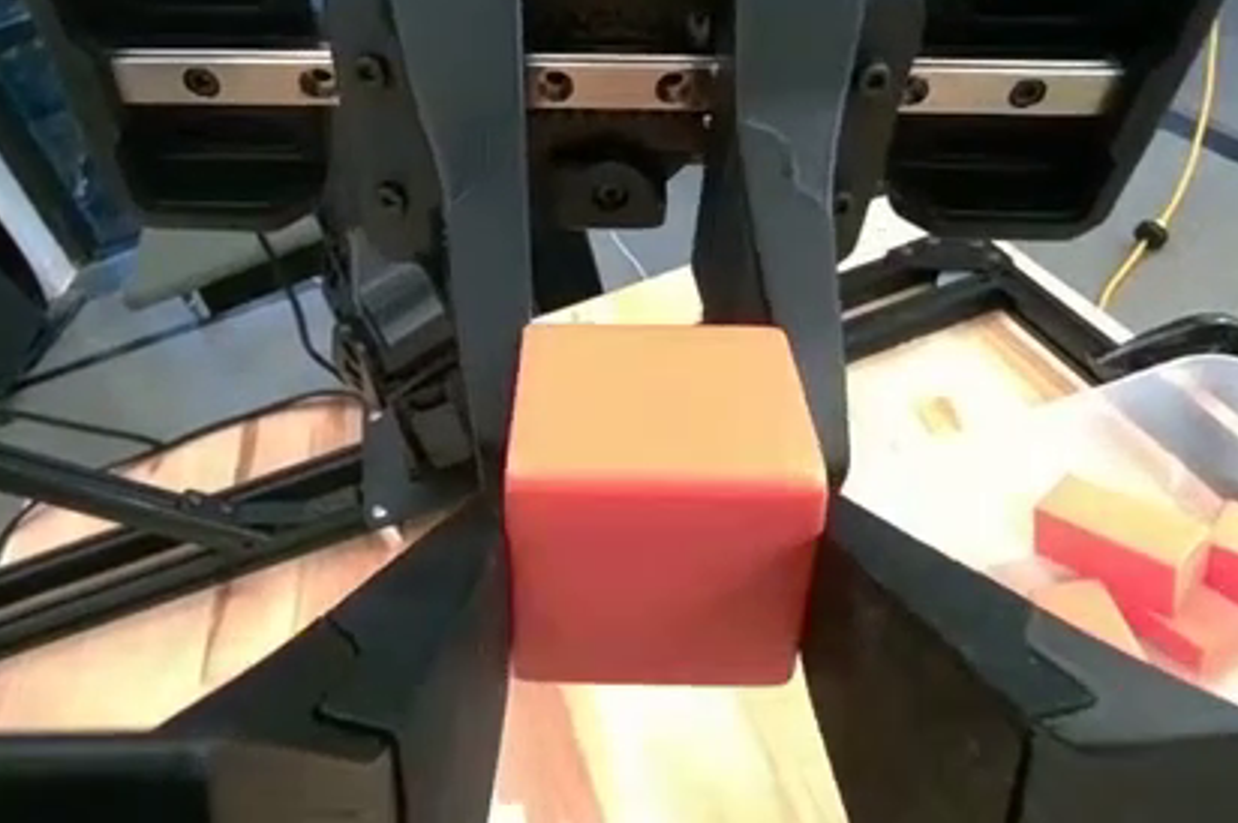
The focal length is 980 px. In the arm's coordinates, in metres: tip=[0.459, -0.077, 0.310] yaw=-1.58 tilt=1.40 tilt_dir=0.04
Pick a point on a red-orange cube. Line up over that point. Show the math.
Red-orange cube: at (662, 449)
Spot straight below the gripper: (659, 529)
Gap right in the image ≈ 0.003 m
Gap up in the image ≈ -0.008 m, ignoring height (the point only appears above the landing spot because of the viewpoint)
Image right, in the arm's axes = (cos(yaw), sin(yaw)) = (cos(-1.58), sin(-1.58)) = (-0.009, -1.000)
Image up, in the arm's axes = (-sin(yaw), cos(yaw)) = (1.000, -0.009)
Move = gap right × image right + gap up × image up = 0.003 × (-0.009, -1.000) + (-0.008) × (1.000, -0.009) = (-0.008, -0.003) m
New position = tip + move = (0.459, -0.077) + (-0.008, -0.003) = (0.451, -0.080) m
Distance to move = √((-0.008)² + (-0.003)²) = 0.009 m
Already lined up (within 0.02 m)? 0.009 < 0.02, so yes
